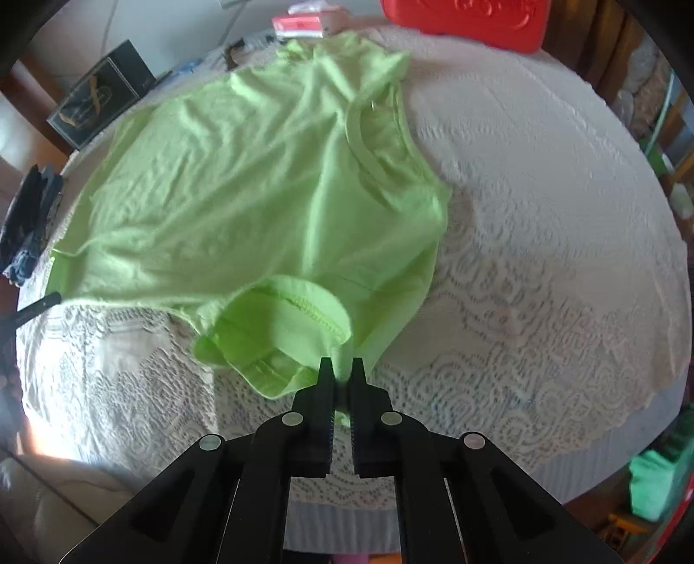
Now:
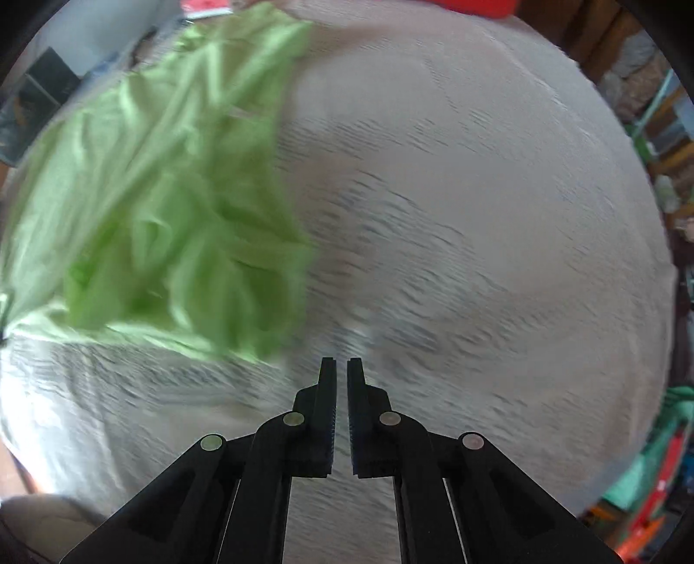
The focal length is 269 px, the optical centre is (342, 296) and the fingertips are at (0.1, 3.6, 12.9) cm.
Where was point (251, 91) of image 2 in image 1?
[378, 95]
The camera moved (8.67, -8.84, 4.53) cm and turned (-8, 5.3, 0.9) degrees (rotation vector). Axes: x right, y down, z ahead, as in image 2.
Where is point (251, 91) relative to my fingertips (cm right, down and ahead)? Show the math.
Same point in image 1: (378, 95)
Lens distortion: too large to triangulate
Depth by eye ~ 15.4 cm
Right of the camera ~ -7.0 cm
Down from the camera ~ -15.9 cm
From the fingertips = (right, down, depth) - fingertips = (-7.0, -15.9, 15.4) - (0.1, 3.6, 12.9) = (-7.1, -19.5, 2.5) cm
Between the fingers? no
